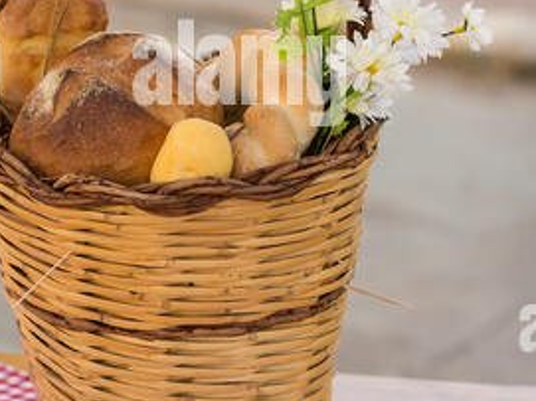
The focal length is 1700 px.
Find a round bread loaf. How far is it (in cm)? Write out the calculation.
Pixel: (109, 109)
Edges: (12, 151), (198, 66)
Apparent span = √((198 - 12)² + (151 - 66)²) = 205 px
Physical span ≈ 14.7 cm
Distance = focal length × physical span / apparent span = 1700 × 14.7 / 205 = 121.9 cm
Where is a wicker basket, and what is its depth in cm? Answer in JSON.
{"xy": [167, 263], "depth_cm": 117.3}
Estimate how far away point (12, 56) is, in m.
1.34
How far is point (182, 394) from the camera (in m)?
1.23
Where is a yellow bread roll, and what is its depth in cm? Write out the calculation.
Pixel: (192, 153)
Edges: (153, 164), (228, 141)
Apparent span = √((228 - 153)² + (164 - 141)²) = 78 px
Physical span ≈ 5.4 cm
Distance = focal length × physical span / apparent span = 1700 × 5.4 / 78 = 117.7 cm
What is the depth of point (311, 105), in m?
1.20
